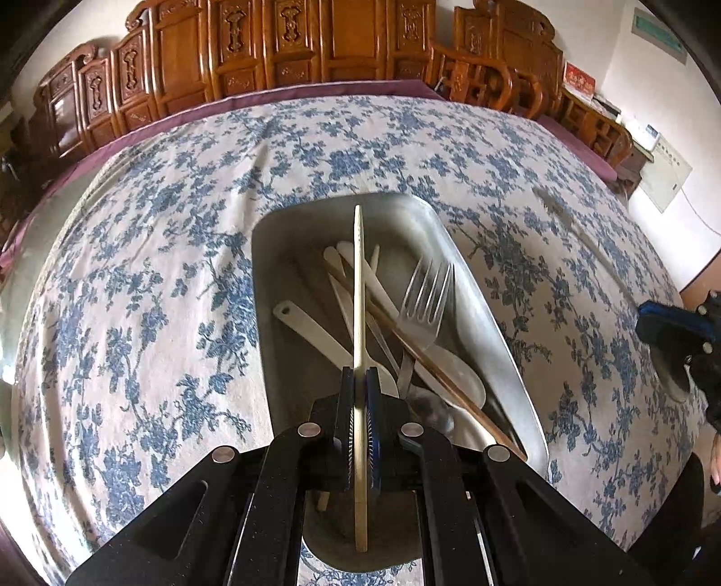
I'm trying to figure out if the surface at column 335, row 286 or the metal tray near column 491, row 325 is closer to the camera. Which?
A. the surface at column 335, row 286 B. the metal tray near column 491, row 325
B
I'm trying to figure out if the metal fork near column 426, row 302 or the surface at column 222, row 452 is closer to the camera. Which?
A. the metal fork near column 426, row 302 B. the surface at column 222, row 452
B
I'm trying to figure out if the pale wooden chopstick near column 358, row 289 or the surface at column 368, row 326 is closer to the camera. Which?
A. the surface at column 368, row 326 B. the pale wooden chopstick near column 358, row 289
B
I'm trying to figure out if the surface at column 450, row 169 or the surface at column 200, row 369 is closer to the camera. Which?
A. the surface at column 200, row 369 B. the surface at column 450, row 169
A
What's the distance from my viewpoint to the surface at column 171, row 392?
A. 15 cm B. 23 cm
A
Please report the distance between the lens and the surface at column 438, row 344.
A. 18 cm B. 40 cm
A
